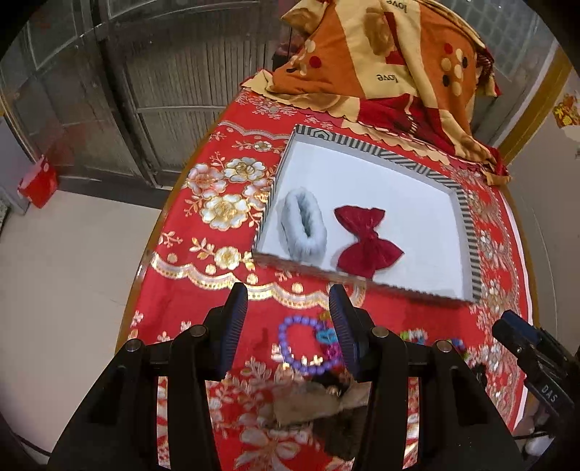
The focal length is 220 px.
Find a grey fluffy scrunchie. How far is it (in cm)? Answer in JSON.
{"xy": [303, 225], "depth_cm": 23.1}
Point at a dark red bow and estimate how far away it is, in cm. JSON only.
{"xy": [366, 241], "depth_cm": 26.1}
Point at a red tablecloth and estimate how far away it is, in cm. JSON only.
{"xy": [203, 275], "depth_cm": 24.3}
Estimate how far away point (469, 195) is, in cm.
36.9
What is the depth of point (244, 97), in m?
0.40
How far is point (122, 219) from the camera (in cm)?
112.6
